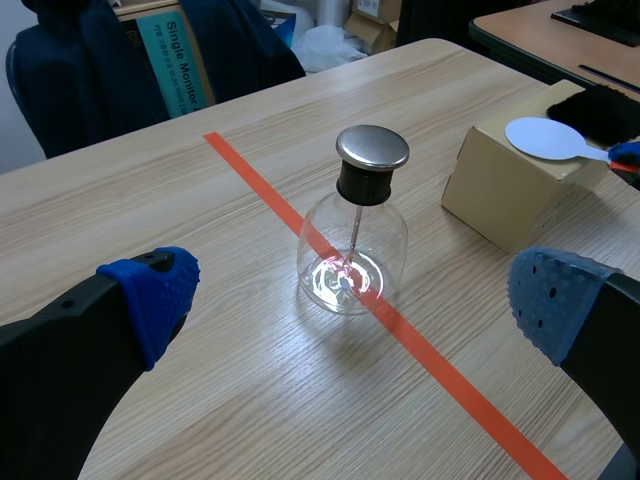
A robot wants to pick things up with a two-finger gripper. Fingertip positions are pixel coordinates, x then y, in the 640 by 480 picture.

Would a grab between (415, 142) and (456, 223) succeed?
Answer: No

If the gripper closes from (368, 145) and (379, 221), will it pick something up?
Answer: Yes

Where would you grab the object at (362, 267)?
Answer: [[326, 153], [406, 214]]

